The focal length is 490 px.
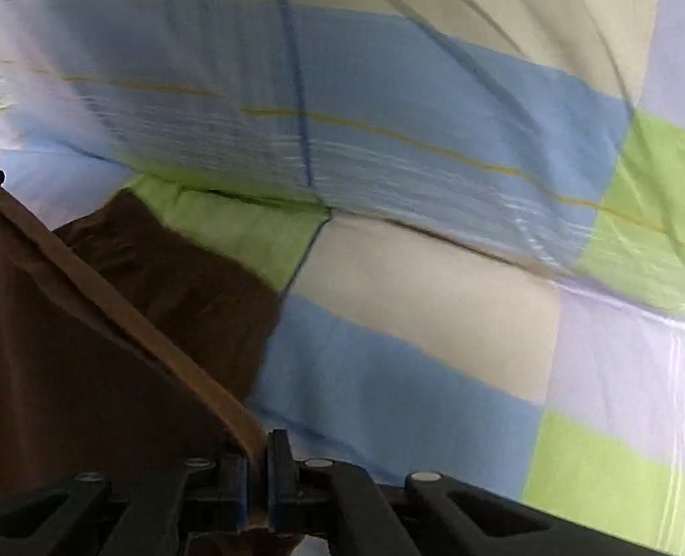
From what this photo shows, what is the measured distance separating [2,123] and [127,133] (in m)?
0.186

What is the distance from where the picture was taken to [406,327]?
29.1cm

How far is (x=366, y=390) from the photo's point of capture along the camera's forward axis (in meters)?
0.264

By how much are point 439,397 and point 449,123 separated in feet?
0.484

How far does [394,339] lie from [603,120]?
0.171 m

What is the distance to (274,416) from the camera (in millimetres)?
252

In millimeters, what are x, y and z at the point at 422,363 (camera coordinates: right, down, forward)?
(46, 48, 276)

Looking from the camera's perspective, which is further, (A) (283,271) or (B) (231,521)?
(A) (283,271)

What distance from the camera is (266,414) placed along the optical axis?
0.828 ft

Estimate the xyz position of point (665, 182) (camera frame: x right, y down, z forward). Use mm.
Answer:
(180, -55, 224)

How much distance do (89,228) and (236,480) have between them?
11.20 inches

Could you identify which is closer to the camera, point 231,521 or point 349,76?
point 231,521

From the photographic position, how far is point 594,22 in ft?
0.587

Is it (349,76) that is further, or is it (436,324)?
(436,324)

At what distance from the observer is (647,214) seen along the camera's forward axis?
0.805 feet

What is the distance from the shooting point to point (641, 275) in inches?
11.14

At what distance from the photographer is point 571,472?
0.239 m

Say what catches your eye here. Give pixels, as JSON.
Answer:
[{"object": "brown garment", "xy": [20, 358]}]
